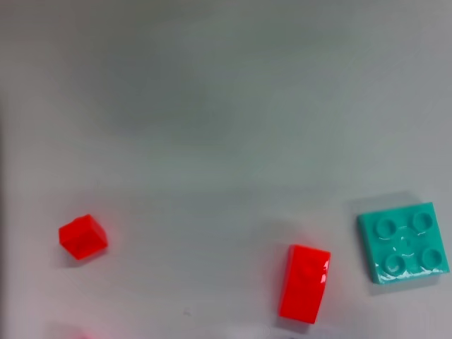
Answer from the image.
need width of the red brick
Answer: 1.8cm
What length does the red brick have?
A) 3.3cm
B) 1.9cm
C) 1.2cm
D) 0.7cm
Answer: A)
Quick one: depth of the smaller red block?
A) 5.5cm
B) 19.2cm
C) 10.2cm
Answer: B)
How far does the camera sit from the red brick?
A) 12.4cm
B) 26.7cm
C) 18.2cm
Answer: C)
